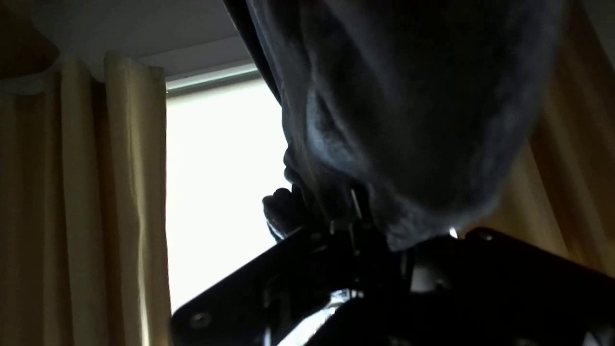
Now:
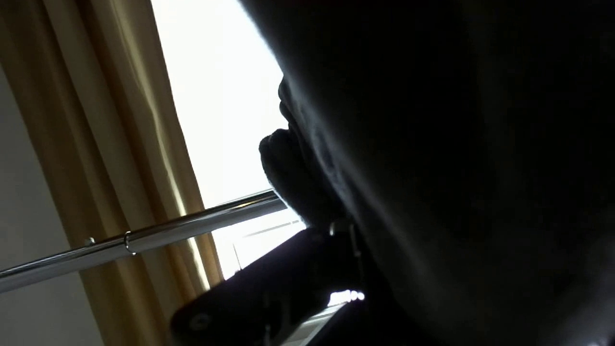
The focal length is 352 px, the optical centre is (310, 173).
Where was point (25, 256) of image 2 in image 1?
out of view
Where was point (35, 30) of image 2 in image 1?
[44, 133]
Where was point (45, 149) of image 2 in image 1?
[8, 253]
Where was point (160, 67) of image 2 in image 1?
[160, 181]
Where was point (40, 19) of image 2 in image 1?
[53, 123]
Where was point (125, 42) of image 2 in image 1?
[131, 153]
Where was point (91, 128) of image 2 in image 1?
[68, 235]
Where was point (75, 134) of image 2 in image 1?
[48, 240]
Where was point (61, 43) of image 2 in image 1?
[66, 146]
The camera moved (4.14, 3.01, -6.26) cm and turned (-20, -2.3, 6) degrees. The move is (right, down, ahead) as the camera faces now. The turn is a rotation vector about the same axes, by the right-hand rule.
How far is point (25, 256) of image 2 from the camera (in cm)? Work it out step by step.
Match in image 1: out of view, so can't triangulate
Depth ≈ 137.7 cm
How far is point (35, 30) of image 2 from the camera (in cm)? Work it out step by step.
Match in image 1: (44, 133)
Lens distortion: small
Corrected for the turn = (44, 133) rotated by (20, 2.3, -6) degrees = (33, 32)
Disparity in x = 33 − 35 = -2 px, too small to triangulate
Depth ≈ 113.9 cm
